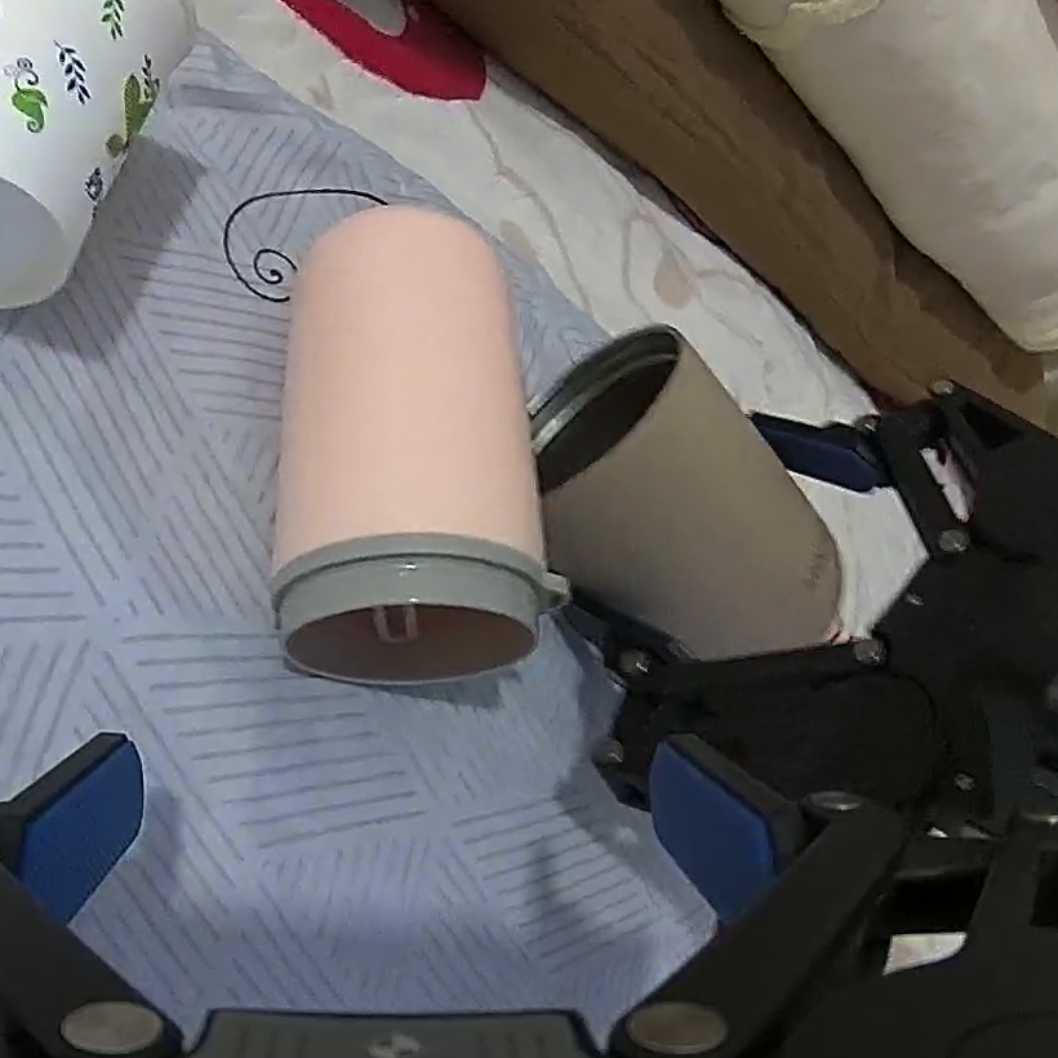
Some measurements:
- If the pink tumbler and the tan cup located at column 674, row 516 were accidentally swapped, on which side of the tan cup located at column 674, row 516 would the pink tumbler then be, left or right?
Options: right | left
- right
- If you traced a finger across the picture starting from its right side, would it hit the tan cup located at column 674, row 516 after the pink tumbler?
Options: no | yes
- no
